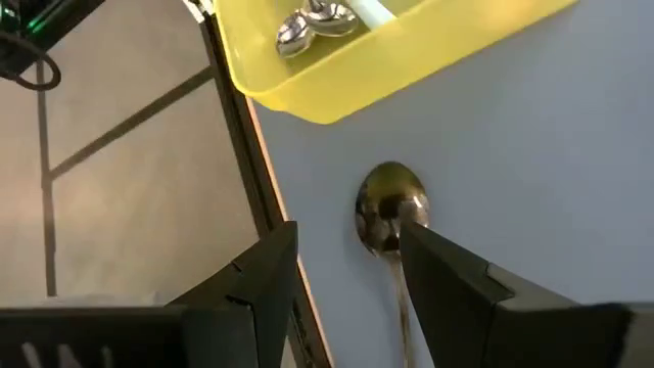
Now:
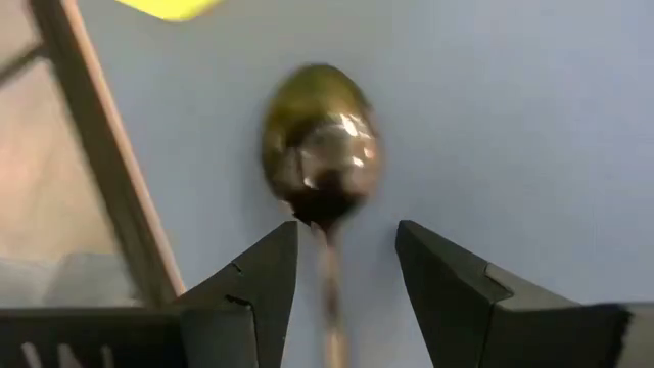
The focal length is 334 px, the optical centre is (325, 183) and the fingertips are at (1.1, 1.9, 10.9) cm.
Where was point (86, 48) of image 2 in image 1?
[263, 150]
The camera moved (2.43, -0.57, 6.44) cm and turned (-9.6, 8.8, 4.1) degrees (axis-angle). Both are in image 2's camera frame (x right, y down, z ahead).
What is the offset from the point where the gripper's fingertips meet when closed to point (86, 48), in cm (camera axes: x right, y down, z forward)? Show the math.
Same point in image 1: (263, 150)
Lens distortion: small
Corrected for the turn = (263, 150) rotated by (9.6, -8.8, -4.1) degrees = (200, 96)
Shift in x = 200 - 86 = 114 px
Pixels from centre = 200 - 325 = -125 px
Depth = (focal length × move right - pixels from centre × move ahead) / shift = (334 × 2.43 - (-125) × 6.44) / 114 = (811.62 - (-805)) / 114 = 1616.62 / 114 = 14.2 cm
Right of the camera ≈ -10.3 cm
Down from the camera ≈ -5.8 cm
Offset = (right, down, depth) - fingertips = (-10.3, -5.8, 14.2) - (1.1, 1.9, 10.9) = (-11.4, -7.7, 3.3) cm
Would closing now pinch that exact spot? no
